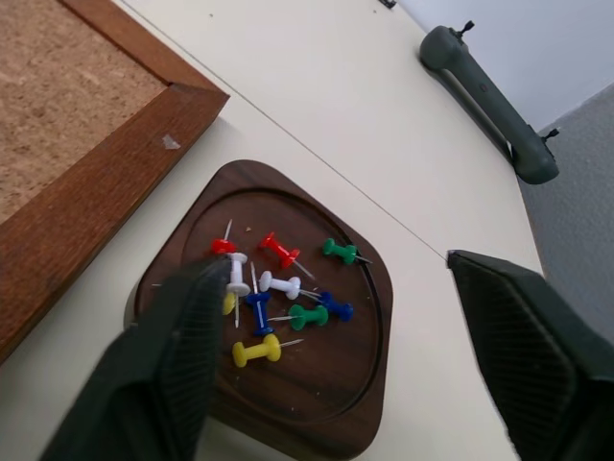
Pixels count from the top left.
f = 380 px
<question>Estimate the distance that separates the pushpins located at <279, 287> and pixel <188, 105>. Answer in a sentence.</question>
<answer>The direct distance between the pushpins located at <279, 287> and pixel <188, 105> works out to 8.0 centimeters.</answer>
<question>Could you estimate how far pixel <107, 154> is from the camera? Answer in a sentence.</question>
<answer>Pixel <107, 154> has a depth from the camera of 11.5 centimeters.</answer>
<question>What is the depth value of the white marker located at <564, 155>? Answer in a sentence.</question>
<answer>No white marker in view, so I can't say.</answer>
